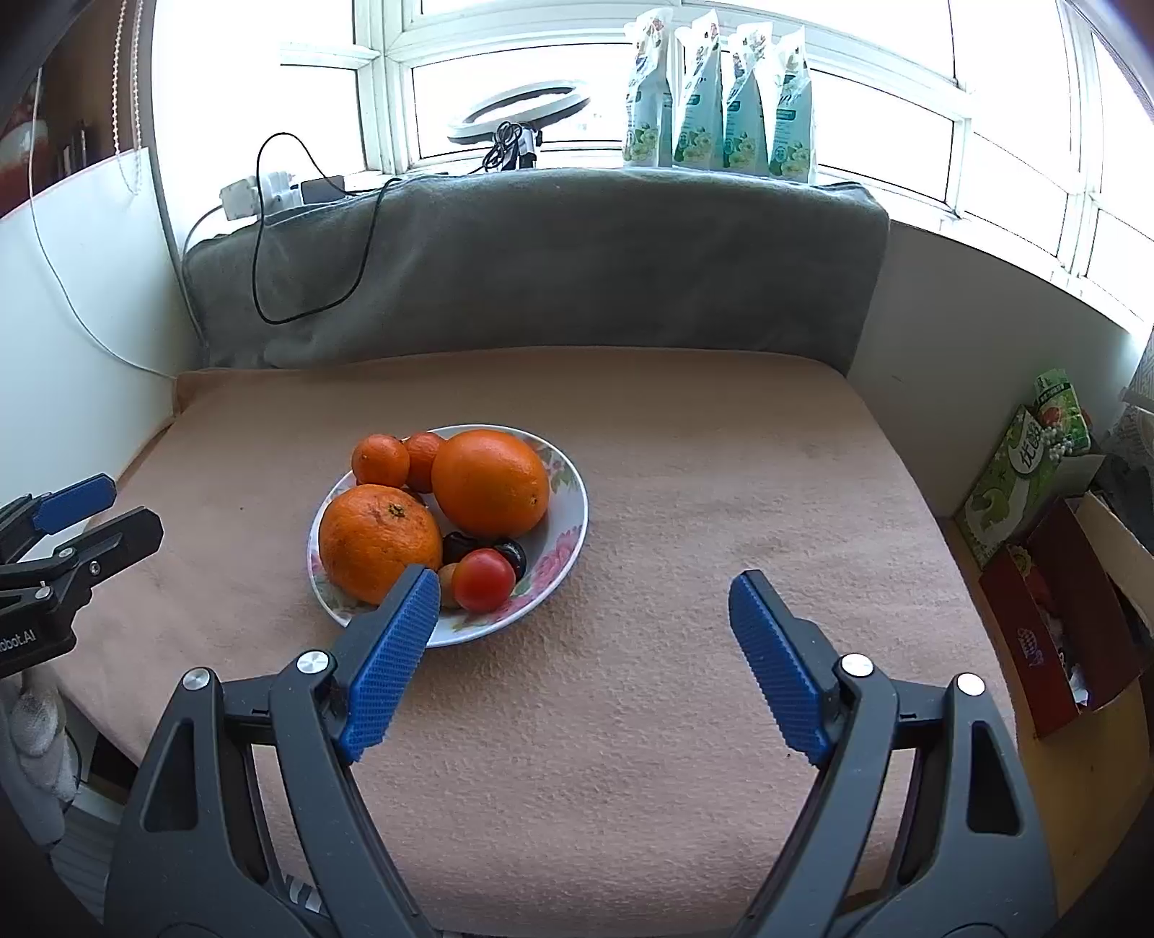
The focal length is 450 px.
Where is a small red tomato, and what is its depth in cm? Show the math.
Pixel: (482, 578)
Opposite edges: (461, 560), (503, 602)
Apparent span = sqrt((503 - 461)^2 + (602 - 560)^2) = 59 px
Actual span ≈ 2.9 cm
Distance from the camera = focal length * actual span / apparent span = 450 * 2.9 / 59 = 22.1 cm
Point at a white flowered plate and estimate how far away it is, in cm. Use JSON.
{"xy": [555, 542], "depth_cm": 25.0}
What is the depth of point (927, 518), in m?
0.261
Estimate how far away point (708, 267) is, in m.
0.370
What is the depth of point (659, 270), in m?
0.376
